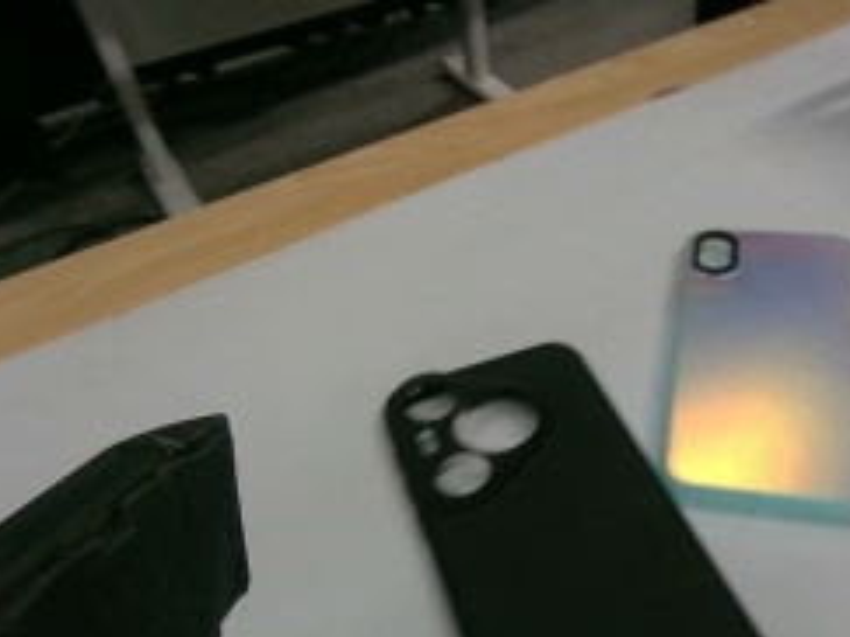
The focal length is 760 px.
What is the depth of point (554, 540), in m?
0.23
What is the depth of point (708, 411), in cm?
27.3
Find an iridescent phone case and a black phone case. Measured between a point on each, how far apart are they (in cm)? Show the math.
Iridescent phone case: pixel (774, 372), depth ≈ 28.3 cm
Black phone case: pixel (592, 596), depth ≈ 21.6 cm
Difference in the image plane ≈ 9.9 cm
Depth difference = 28.3 - 21.6 = 6.7 cm
Straight-line distance = √(difference in the image plane² + depth difference²) = √(9.9² + 6.7²) = 12.0 cm
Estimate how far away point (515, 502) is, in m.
0.24
